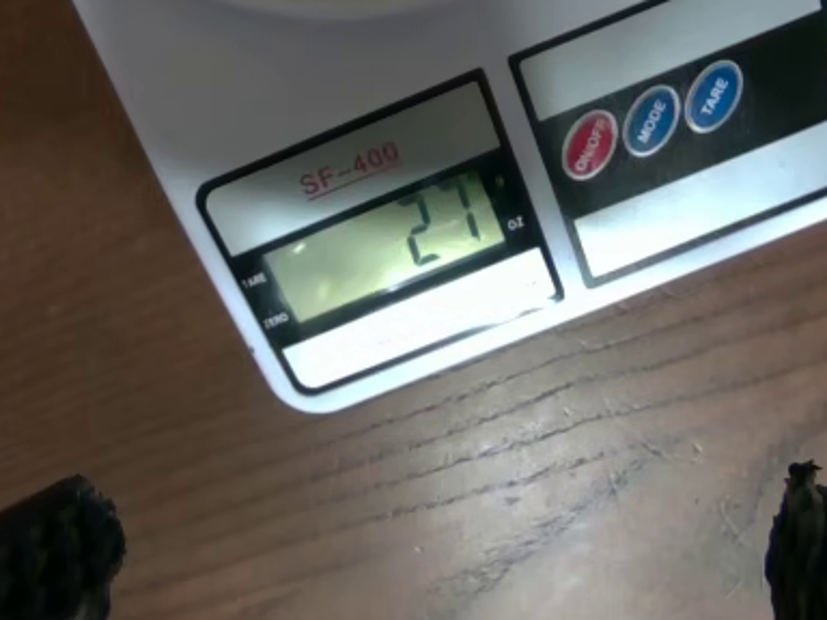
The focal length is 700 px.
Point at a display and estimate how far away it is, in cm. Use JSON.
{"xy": [436, 227], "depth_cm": 15.7}
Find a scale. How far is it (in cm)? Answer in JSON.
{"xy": [474, 143], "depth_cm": 15.1}
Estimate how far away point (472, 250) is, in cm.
15.9
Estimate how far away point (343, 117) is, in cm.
14.8
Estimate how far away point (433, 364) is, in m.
0.167
